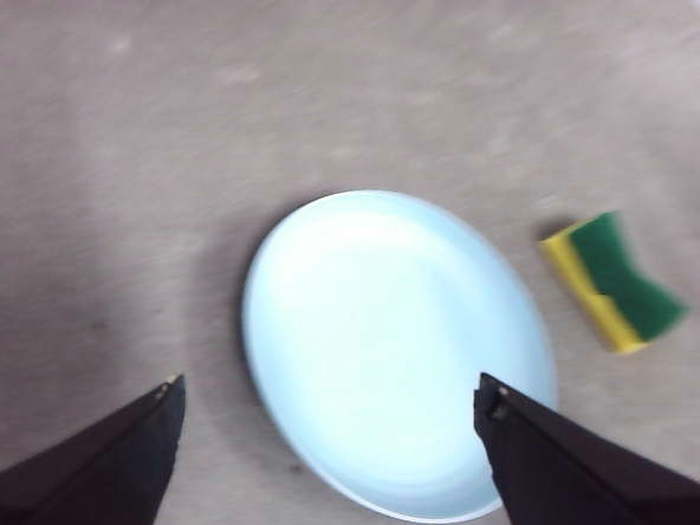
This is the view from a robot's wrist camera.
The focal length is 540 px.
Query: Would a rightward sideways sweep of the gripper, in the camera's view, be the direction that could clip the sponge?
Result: Yes
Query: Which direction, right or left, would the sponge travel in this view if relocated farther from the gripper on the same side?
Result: Right
